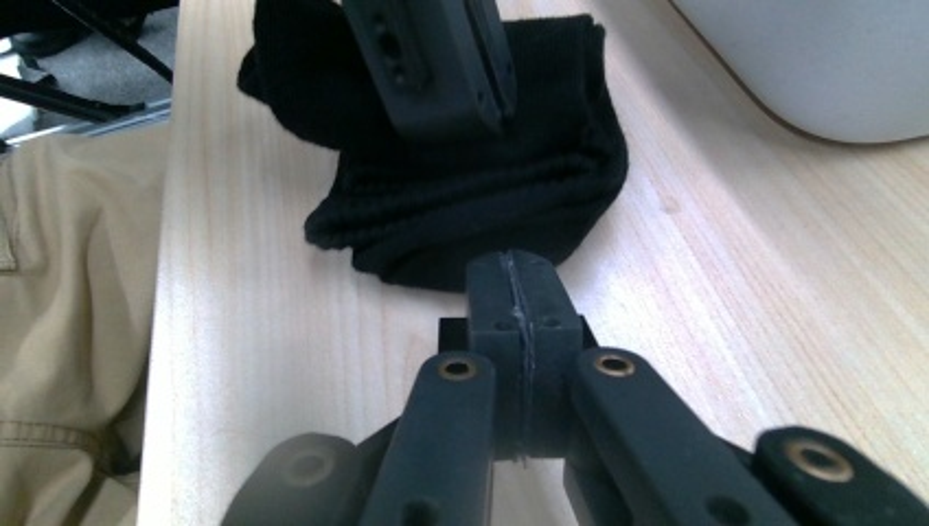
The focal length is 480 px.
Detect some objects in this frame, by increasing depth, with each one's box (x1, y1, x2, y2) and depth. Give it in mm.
black folded cloth: [239, 0, 629, 291], 118 mm
white rounded plastic object: [673, 0, 929, 142], 122 mm

